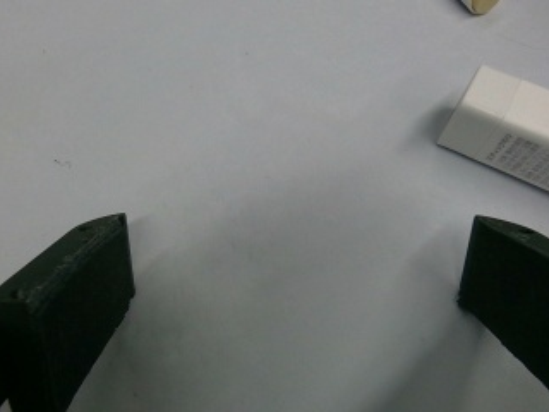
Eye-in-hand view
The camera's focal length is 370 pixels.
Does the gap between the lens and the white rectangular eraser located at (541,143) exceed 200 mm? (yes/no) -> no
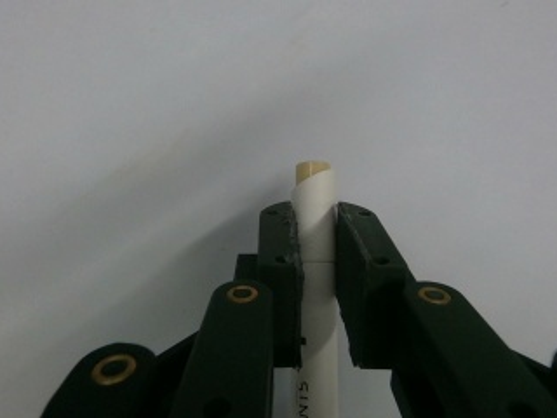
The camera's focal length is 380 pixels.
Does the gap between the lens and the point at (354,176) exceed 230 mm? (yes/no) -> no
